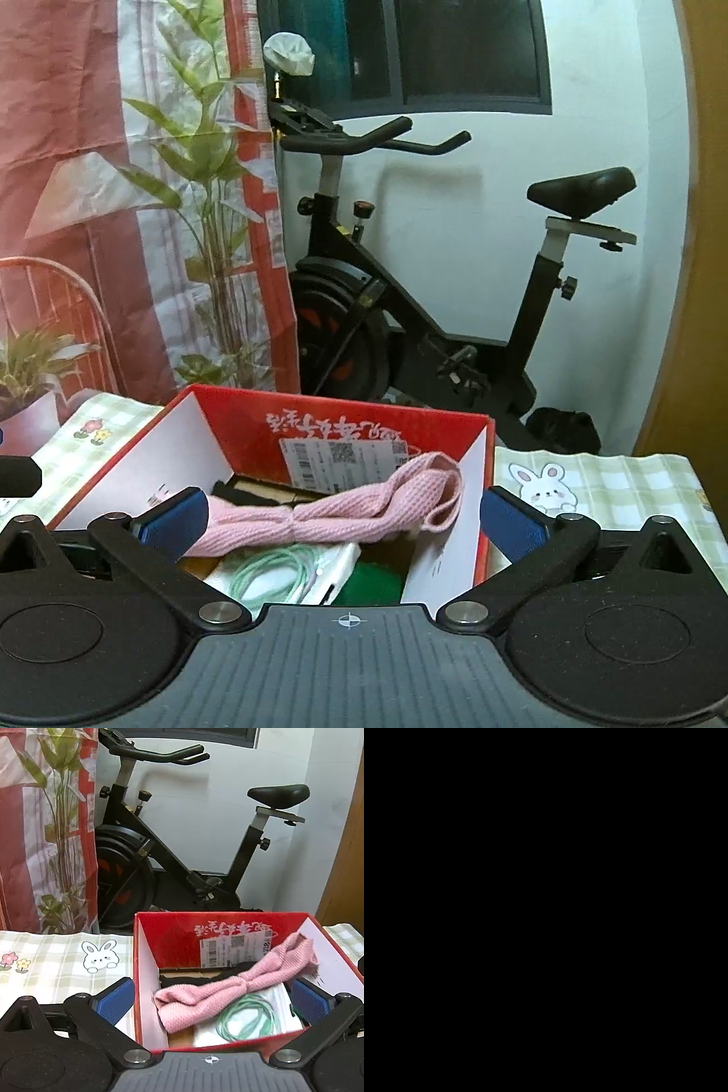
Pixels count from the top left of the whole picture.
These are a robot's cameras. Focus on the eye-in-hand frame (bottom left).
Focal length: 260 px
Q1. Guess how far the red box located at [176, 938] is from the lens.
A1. From the lens, the red box located at [176, 938] is about 413 millimeters away.

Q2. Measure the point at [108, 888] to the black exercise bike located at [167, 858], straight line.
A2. The real-world distance between the point at [108, 888] and the black exercise bike located at [167, 858] is approximately 309 millimeters.

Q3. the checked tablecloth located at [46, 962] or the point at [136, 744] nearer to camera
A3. Of the checked tablecloth located at [46, 962] and the point at [136, 744], the one in front from the camera's view is the checked tablecloth located at [46, 962].

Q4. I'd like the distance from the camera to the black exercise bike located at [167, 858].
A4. The depth of the black exercise bike located at [167, 858] is 1081 millimeters.

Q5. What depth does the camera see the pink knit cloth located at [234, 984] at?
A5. The z-distance from the camera to the pink knit cloth located at [234, 984] is 351 millimeters.

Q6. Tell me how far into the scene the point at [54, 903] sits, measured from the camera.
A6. The distance between the camera and the point at [54, 903] comes out to 758 millimeters.

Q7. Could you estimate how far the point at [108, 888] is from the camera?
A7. The z-distance from the camera to the point at [108, 888] is 1151 millimeters.

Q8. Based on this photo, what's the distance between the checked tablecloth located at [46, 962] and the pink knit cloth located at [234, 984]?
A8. The actual distance between the checked tablecloth located at [46, 962] and the pink knit cloth located at [234, 984] is close to 355 millimeters.

